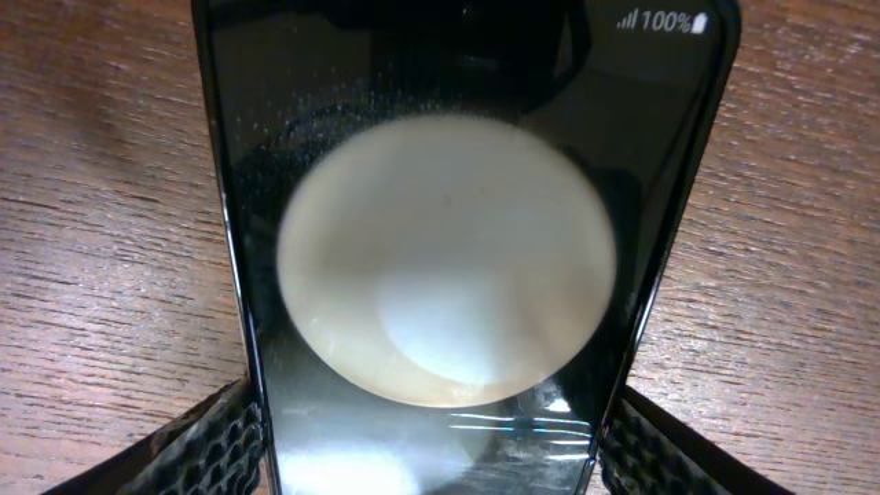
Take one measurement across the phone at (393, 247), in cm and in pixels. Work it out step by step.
True size: about 7.5 cm
Edges: (230, 247), (670, 247)
Apparent size = 670 - 230 = 440 px
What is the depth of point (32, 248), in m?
0.082
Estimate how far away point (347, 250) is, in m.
0.071
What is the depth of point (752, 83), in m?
0.068
